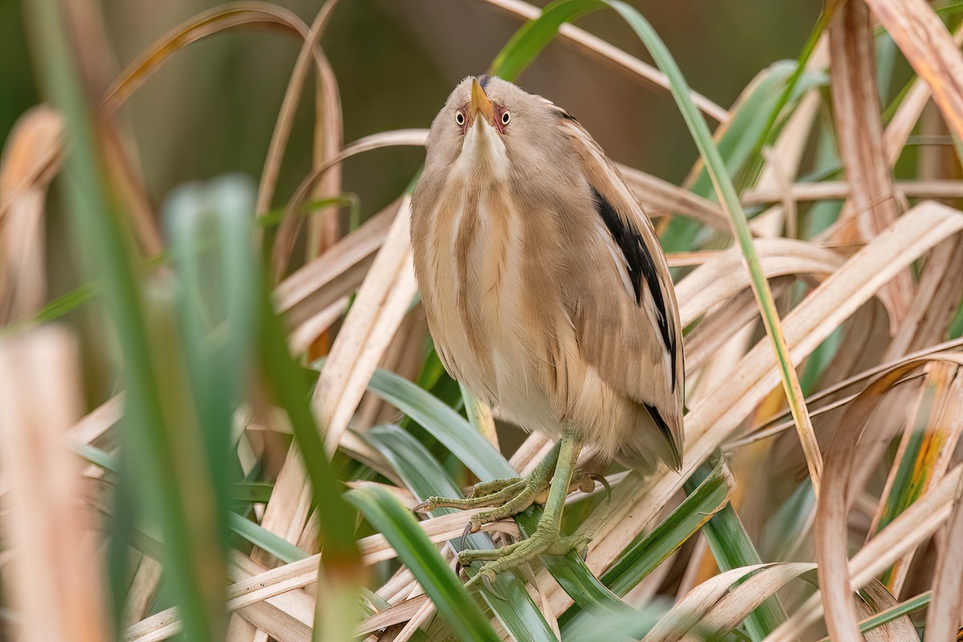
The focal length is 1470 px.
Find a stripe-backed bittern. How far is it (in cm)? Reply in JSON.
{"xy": [546, 299], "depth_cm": 62.7}
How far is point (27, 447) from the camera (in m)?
0.44
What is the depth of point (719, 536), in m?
0.60
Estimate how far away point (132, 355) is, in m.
0.38
